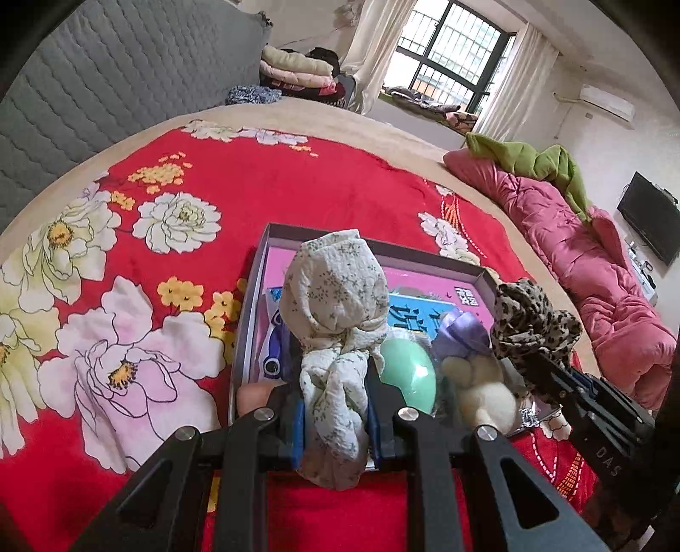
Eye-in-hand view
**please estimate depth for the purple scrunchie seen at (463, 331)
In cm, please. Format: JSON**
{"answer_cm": 16.0}

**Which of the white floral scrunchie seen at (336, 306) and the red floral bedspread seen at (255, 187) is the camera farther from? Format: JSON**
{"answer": "red floral bedspread"}

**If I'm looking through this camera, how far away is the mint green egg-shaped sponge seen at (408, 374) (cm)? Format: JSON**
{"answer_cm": 14.2}

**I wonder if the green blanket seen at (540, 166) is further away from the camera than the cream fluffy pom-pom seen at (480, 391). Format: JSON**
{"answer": true}

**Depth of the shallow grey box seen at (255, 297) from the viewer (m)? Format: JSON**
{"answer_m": 0.205}

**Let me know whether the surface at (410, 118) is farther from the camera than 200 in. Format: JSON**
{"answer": false}

